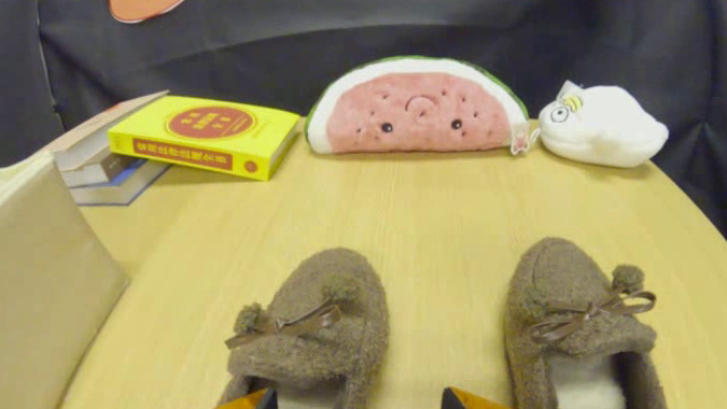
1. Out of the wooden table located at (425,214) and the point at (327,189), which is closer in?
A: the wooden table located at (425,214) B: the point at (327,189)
A
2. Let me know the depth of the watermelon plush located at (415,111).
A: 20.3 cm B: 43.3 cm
B
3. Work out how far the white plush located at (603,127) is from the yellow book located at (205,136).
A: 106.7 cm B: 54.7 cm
B
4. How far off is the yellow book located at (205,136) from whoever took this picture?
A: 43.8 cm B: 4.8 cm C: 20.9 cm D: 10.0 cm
A
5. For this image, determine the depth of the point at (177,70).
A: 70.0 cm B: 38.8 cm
A
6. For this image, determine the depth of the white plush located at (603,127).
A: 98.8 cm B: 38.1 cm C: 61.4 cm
B
